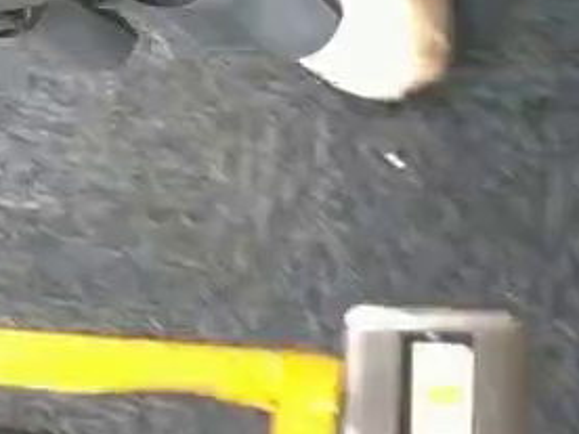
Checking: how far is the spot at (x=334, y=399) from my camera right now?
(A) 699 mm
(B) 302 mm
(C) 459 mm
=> (A) 699 mm
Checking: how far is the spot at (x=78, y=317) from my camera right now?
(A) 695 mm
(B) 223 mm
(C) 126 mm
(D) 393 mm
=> (A) 695 mm
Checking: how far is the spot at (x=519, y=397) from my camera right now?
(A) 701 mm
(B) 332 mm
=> (A) 701 mm
